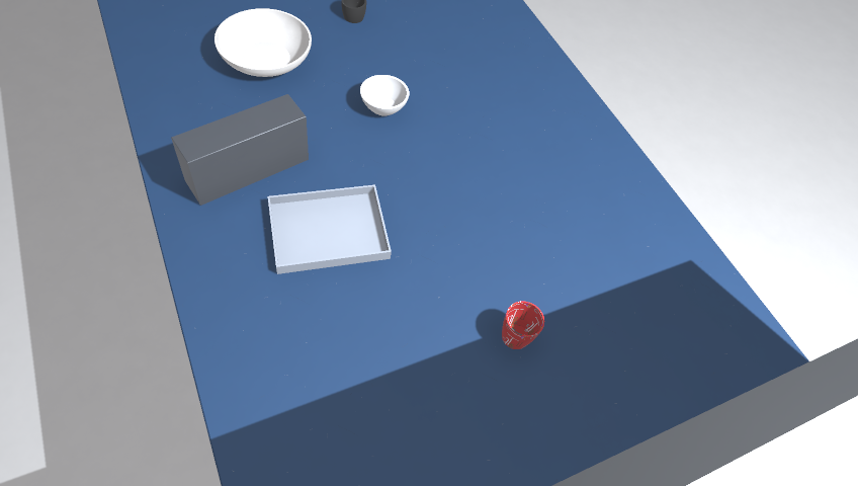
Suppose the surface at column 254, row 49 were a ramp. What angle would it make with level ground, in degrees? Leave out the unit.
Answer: 2
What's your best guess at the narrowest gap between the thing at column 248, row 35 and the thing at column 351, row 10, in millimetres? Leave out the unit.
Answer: 106
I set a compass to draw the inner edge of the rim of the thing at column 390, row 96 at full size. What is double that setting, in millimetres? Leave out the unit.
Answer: 78
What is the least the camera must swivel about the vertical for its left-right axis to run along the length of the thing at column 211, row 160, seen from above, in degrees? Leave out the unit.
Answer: 36
